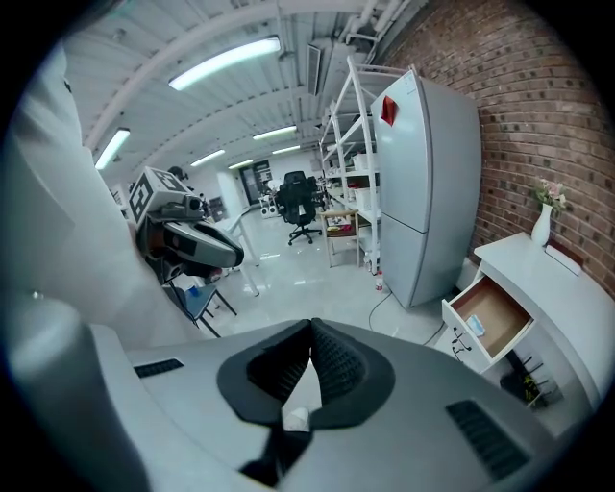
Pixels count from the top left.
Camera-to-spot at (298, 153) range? 523 cm
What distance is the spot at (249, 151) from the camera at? 498 cm
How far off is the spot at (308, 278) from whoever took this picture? 185 cm
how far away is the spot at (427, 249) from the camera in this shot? 82 cm
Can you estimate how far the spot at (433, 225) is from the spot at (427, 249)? 17 cm
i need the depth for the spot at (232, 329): 128 cm
